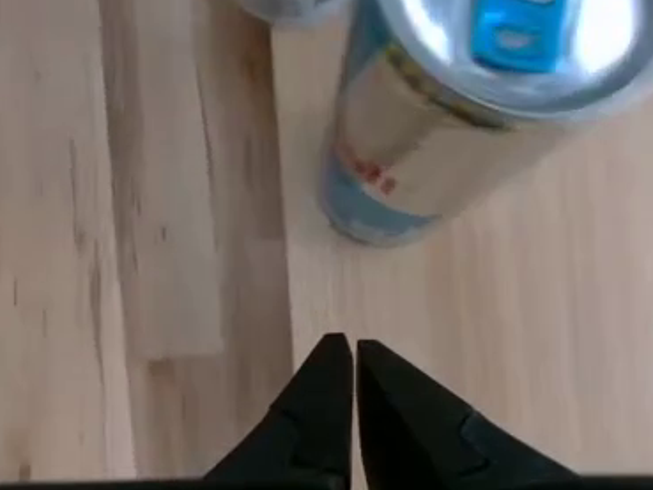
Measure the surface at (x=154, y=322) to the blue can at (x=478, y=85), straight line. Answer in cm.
approx. 20 centimeters
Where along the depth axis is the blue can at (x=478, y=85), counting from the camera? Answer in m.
approx. 0.10 meters
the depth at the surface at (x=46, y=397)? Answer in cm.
approx. 24 centimeters
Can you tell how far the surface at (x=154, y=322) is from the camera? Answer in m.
approx. 0.25 meters
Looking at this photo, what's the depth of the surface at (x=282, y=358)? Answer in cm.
approx. 26 centimeters
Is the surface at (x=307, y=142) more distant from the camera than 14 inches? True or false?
false
